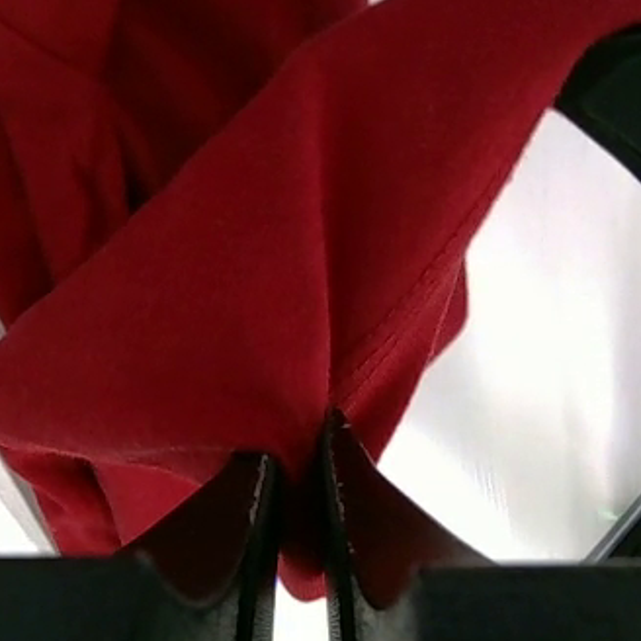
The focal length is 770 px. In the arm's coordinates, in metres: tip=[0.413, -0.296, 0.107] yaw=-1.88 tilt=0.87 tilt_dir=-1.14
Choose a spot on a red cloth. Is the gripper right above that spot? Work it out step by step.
Red cloth: at (215, 176)
Spot straight below the gripper: (84, 311)
Gap right in the picture ≈ -0.004 m
Gap up in the picture ≈ 0.046 m
Picture right, in the arm's axes = (cos(yaw), sin(yaw)) = (cos(-1.88), sin(-1.88)) = (-0.304, -0.953)
Picture up, in the arm's axes = (-sin(yaw), cos(yaw)) = (0.953, -0.304)
Move = gap right × picture right + gap up × picture up = -0.004 × (-0.304, -0.953) + 0.046 × (0.953, -0.304) = (0.045, -0.010) m
Target = tip + move = (0.413, -0.296) + (0.045, -0.010) = (0.458, -0.306) m
Length of the move = √(0.045² + (-0.010)²) = 0.046 m
Lined up (within 0.02 m)? 0.046 ≥ 0.02, so no
